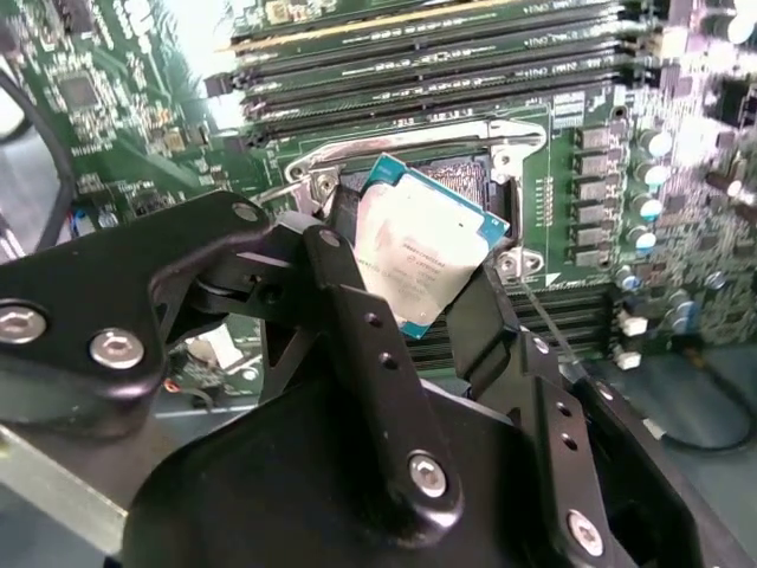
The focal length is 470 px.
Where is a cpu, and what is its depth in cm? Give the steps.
Position in the image: (428, 251)
Endpoints: (358, 215), (465, 284)
Apparent span = √((465 − 358)² + (284 − 215)²) = 127 px
Real span ≈ 4.3 cm
Distance = focal length × real span ÷ apparent span = 470 × 4.3 ÷ 127 = 15.9 cm
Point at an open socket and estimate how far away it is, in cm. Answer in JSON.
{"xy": [467, 176], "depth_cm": 18.7}
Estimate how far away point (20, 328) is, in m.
0.060
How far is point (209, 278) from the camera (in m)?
0.102
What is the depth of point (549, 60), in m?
0.164
